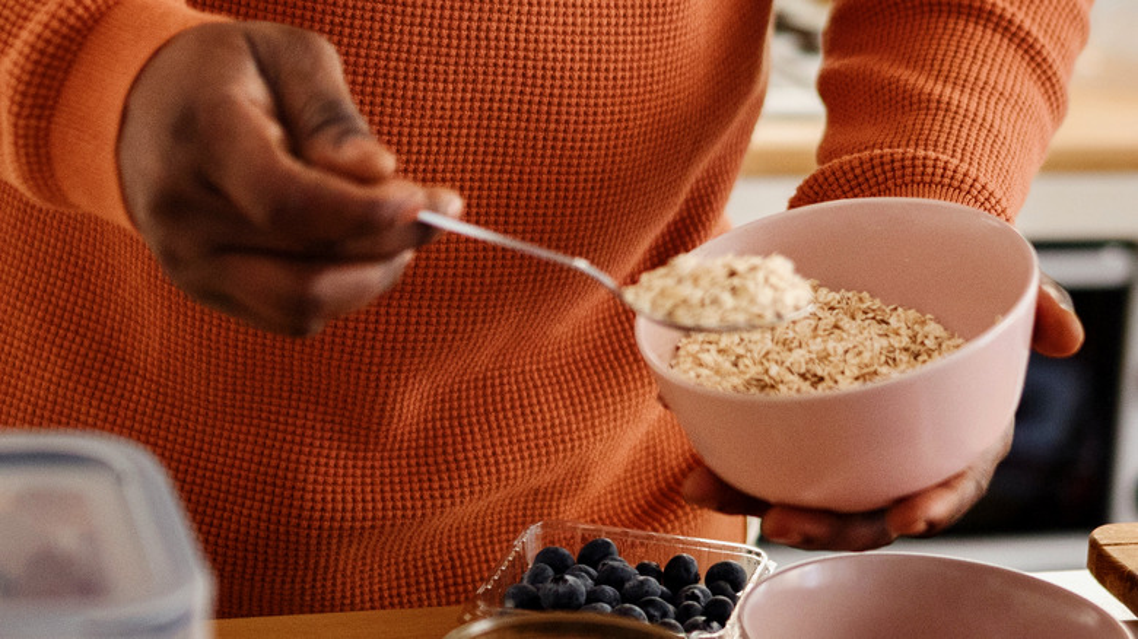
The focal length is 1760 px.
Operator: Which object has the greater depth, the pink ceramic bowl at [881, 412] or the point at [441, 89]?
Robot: point at [441, 89]
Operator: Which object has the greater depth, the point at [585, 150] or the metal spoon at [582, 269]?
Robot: point at [585, 150]
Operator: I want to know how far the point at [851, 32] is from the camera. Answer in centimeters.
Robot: 94.6
